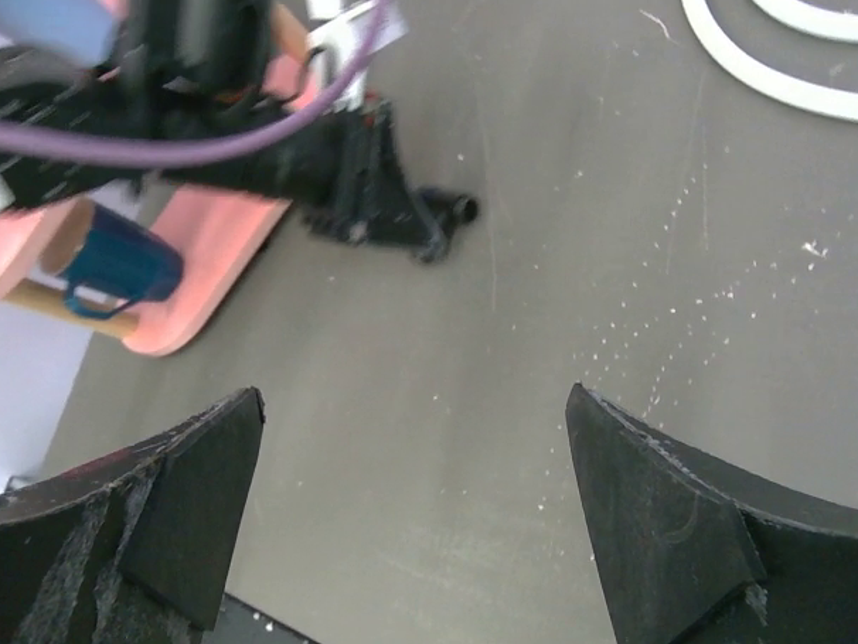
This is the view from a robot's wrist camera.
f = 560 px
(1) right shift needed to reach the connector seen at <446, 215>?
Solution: yes
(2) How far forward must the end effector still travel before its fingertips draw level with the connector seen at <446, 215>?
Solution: 0.268 m or so.
